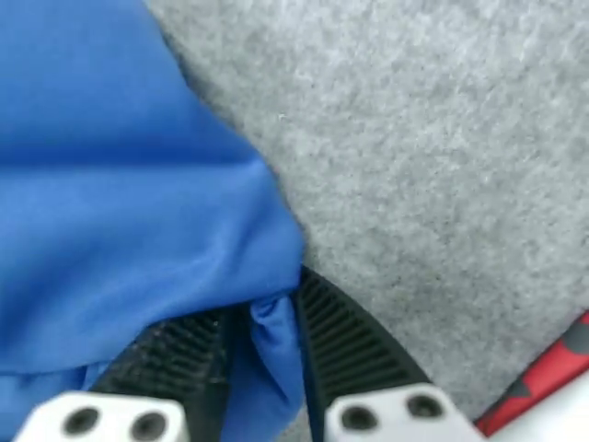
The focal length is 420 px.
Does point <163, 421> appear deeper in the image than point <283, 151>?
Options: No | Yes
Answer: No
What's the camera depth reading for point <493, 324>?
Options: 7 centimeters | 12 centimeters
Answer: 12 centimeters
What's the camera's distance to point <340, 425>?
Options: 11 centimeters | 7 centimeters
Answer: 7 centimeters
